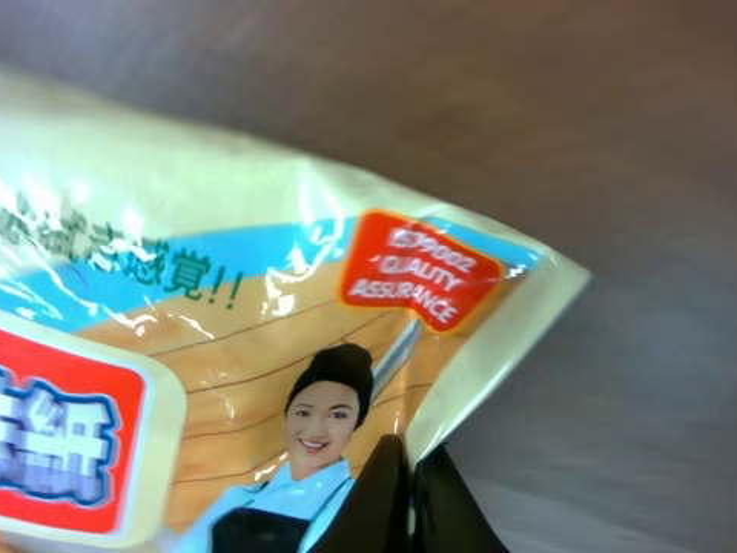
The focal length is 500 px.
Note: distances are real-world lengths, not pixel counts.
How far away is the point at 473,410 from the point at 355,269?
55 millimetres

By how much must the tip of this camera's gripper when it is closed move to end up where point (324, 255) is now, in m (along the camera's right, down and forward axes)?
(-0.018, -0.040, 0.028)

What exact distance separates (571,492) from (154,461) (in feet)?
0.393

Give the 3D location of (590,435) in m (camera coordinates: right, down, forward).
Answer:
(0.066, 0.047, 0.143)

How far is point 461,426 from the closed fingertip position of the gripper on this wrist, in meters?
0.051

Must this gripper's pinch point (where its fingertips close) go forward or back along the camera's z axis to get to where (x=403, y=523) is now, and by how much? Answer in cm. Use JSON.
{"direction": "back", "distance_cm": 2.0}

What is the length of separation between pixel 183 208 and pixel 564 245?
0.320ft

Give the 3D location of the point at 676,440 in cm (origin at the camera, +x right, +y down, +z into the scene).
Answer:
(9.4, 5.0, 14.3)

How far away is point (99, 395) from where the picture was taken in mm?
132

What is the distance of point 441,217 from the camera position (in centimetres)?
12.2

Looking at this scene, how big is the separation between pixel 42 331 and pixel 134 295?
25 millimetres

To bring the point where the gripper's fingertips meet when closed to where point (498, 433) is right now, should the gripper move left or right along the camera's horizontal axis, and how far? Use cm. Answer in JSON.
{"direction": "right", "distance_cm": 3.0}

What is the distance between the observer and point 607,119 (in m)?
0.124

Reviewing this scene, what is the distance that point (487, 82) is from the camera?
123mm

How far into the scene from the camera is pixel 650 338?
137 mm

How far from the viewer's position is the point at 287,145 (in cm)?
12.6

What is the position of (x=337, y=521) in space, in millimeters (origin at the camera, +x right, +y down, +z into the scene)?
(-4, 31, 63)

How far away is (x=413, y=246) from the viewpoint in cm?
12.1

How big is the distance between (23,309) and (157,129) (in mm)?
55

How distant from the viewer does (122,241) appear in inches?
4.86

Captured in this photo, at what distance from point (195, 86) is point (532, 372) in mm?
116

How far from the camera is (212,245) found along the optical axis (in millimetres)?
124
